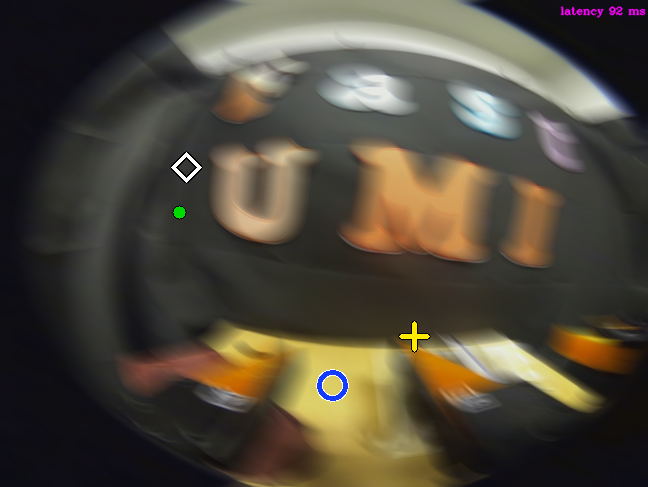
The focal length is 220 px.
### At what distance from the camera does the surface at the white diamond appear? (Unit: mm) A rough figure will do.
646

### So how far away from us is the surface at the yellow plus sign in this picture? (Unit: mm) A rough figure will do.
620

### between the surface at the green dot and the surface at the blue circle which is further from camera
surface at the green dot

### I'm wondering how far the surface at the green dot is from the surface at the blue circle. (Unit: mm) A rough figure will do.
797

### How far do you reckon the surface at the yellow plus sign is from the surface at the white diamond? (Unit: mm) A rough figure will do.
1065

